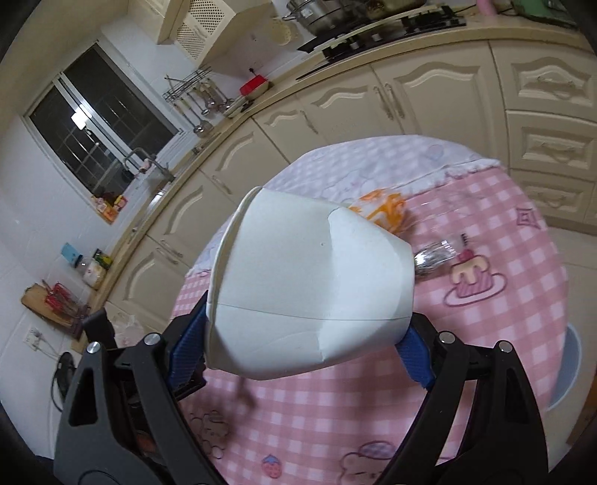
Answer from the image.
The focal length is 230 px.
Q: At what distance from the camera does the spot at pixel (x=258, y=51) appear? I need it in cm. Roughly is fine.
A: 133 cm
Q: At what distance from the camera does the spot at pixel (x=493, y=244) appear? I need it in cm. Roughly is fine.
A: 14 cm
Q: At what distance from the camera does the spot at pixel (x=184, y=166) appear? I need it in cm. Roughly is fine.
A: 141 cm
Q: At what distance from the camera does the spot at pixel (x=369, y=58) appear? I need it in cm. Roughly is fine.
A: 56 cm
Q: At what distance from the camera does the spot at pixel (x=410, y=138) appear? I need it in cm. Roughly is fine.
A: 29 cm
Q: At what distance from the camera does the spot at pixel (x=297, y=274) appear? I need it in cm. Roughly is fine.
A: 9 cm
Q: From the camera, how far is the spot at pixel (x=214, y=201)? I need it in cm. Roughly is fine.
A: 114 cm
